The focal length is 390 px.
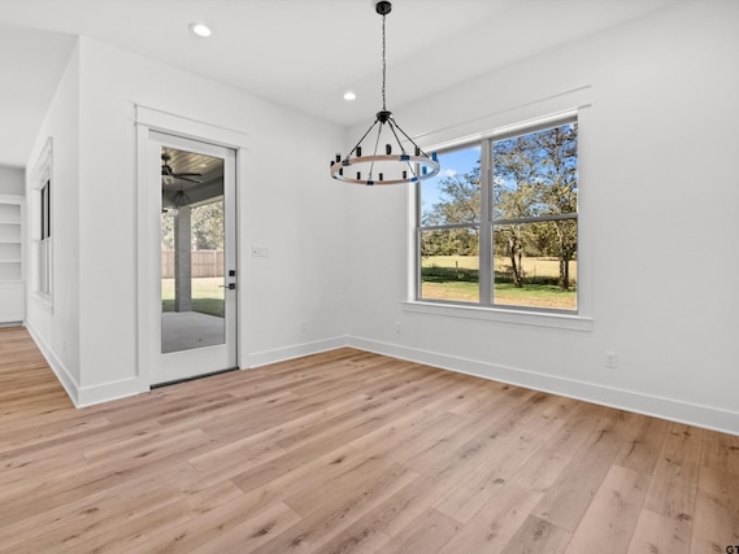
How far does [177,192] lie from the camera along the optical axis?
3.73 m

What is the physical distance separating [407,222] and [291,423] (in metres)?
2.74

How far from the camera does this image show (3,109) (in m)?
4.50

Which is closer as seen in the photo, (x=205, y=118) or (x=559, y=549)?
(x=559, y=549)

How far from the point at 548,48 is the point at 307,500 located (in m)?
3.96

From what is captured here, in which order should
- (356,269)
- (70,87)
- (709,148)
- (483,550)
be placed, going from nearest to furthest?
1. (483,550)
2. (709,148)
3. (70,87)
4. (356,269)

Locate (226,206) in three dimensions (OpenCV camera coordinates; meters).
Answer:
(-1.55, -0.76, 4.14)

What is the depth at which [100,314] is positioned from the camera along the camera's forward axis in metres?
3.21

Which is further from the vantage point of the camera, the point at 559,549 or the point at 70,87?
the point at 70,87

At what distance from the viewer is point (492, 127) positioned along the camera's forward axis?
3893 millimetres

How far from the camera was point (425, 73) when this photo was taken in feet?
12.7

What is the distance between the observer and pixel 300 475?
2.12m

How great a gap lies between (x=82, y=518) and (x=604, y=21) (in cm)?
462

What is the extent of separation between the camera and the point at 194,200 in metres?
3.88

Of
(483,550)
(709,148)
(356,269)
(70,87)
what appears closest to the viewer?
(483,550)

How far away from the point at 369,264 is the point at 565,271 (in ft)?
7.50

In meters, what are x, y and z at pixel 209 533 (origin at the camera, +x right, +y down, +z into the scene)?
(-0.69, 1.10, 1.64)

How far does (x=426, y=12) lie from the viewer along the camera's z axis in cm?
293

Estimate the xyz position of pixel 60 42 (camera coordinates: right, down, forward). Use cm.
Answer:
(-258, -196, 314)

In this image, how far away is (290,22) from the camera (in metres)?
3.02

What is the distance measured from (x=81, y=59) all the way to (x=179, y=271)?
6.27ft

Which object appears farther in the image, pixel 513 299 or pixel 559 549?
pixel 513 299

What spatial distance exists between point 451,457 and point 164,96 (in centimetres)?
387
